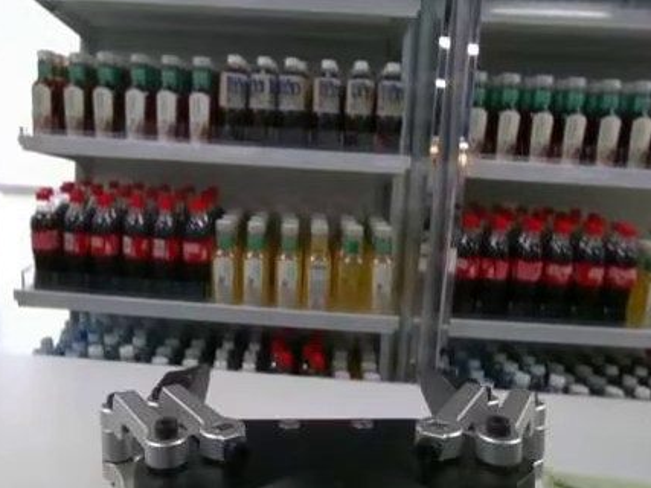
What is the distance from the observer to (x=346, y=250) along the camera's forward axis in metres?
1.153

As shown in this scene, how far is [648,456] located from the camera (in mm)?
507

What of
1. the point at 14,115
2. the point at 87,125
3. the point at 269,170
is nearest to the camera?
the point at 87,125

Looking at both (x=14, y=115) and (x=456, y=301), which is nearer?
(x=456, y=301)

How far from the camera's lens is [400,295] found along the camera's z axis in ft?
3.768

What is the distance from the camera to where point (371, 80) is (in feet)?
3.758

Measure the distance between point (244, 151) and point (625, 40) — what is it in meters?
0.957

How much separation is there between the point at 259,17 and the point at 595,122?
810 mm

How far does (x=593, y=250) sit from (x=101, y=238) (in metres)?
1.114

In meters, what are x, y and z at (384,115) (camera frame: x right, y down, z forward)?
(0.132, -0.290, 1.153)

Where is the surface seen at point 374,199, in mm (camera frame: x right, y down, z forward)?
(140, -132, 1501)

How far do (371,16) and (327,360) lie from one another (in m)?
0.829

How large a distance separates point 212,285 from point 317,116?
0.455 meters

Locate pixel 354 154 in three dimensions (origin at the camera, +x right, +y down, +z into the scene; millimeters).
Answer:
(61, -194, 1109)

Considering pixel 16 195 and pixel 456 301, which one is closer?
pixel 456 301

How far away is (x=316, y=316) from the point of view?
44.58 inches

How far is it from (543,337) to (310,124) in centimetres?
71.1

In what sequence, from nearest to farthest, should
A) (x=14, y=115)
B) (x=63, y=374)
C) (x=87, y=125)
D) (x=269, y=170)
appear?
1. (x=63, y=374)
2. (x=87, y=125)
3. (x=269, y=170)
4. (x=14, y=115)

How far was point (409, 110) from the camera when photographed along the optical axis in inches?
45.53

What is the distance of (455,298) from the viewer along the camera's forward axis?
1176 mm

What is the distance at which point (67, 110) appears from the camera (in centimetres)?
110.9

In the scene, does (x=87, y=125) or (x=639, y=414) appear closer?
(x=639, y=414)

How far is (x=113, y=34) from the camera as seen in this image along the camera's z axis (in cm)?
137.9
